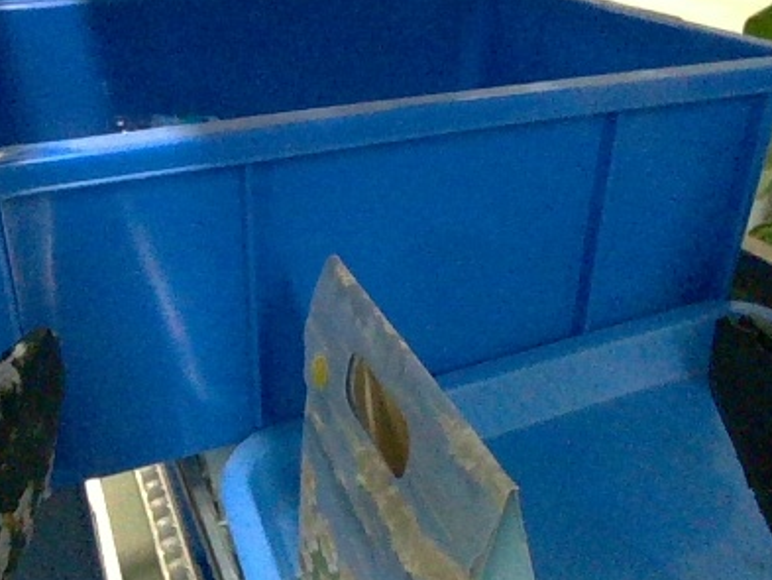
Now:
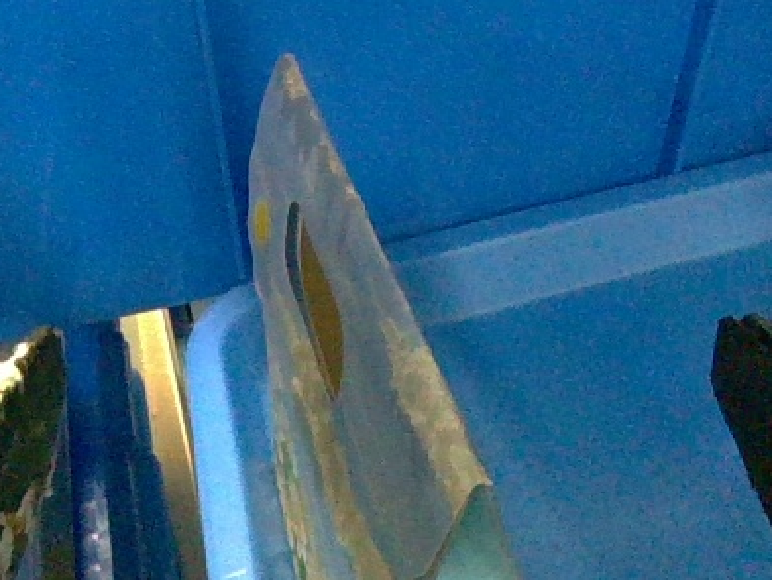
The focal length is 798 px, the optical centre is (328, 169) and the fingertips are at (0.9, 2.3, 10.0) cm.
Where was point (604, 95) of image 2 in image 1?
[529, 276]
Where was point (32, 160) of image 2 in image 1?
[112, 334]
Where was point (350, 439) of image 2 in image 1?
[418, 495]
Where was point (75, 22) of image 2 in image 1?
[159, 232]
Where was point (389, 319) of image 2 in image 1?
[444, 415]
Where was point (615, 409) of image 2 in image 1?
[564, 517]
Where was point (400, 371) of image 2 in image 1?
[455, 443]
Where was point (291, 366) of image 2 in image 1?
[355, 466]
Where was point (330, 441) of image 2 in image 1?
[397, 505]
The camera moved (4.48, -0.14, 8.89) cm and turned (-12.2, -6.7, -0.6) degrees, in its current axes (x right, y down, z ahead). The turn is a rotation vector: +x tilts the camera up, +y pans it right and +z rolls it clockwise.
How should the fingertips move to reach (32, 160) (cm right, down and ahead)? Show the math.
Match in image 1: (112, 334)
Lens distortion: small
With the camera's turn undone = (112, 334) rotated by (12.2, 6.7, 0.6) degrees = (212, 158)
Shift in x = 212 - 32 = 180 px
Pixels from centre = 212 - 328 = -116 px
Depth = (focal length * move right - pixels from centre * move ahead) / shift = (798 * 4.48 - (-116) * 8.89) / 180 = (3575.04 - (-1031.24)) / 180 = 4606.28 / 180 = 25.6 cm
Right of the camera = (x - centre x) * depth / focal length = (32 - 328) * 25.6 / 798 = -9.5 cm
Down from the camera = (y - centre y) * depth / focal length = (160 - 169) * 25.6 / 798 = -0.3 cm
From the fingertips = (right, down, depth) - fingertips = (-9.5, -0.3, 25.6) - (0.9, 2.3, 10.0) = (-10.4, -2.6, 15.6) cm
Between the fingers? no
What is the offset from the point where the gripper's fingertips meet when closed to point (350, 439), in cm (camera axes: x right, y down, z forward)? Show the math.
Match in image 1: (418, 495)
Lens distortion: small
With the camera's turn undone = (418, 495) rotated by (12.2, 6.7, 0.6) degrees = (504, 315)
Shift in x = 504 - 350 = 154 px
Pixels from centre = 504 - 328 = 176 px
Depth = (focal length * move right - pixels from centre * move ahead) / shift = (798 * 4.48 - 176 * 8.89) / 154 = (3575.04 - 1564.64) / 154 = 2010.4 / 154 = 13.1 cm
Right of the camera = (x - centre x) * depth / focal length = (350 - 328) * 13.1 / 798 = 0.4 cm
Down from the camera = (y - centre y) * depth / focal length = (439 - 169) * 13.1 / 798 = 4.4 cm
From the fingertips = (right, down, depth) - fingertips = (0.4, 4.4, 13.1) - (0.9, 2.3, 10.0) = (-0.5, 2.1, 3.1) cm
Between the fingers? no
